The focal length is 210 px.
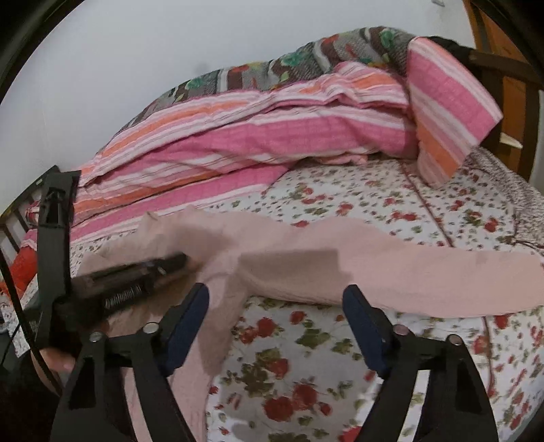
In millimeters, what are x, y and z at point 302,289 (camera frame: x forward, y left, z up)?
(191, -24, -54)

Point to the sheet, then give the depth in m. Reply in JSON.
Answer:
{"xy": [339, 204], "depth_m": 0.309}

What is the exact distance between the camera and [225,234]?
1.002 feet

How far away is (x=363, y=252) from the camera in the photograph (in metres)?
0.198

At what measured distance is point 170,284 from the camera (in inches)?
9.23

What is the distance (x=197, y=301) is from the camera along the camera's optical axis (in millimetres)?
96

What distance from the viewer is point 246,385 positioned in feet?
0.437

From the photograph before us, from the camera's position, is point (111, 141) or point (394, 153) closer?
point (394, 153)

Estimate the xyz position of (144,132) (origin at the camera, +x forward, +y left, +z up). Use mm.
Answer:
(403, 329, 249)

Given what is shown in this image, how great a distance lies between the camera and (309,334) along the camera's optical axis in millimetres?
160

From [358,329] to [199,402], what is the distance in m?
0.142

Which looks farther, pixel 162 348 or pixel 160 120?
pixel 160 120

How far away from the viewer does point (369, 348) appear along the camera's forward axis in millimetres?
72

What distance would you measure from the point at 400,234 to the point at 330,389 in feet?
0.644

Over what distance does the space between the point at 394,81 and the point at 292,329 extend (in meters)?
0.496

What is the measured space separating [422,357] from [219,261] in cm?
23.7

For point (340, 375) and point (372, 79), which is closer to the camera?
point (340, 375)

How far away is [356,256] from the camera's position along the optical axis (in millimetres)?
197
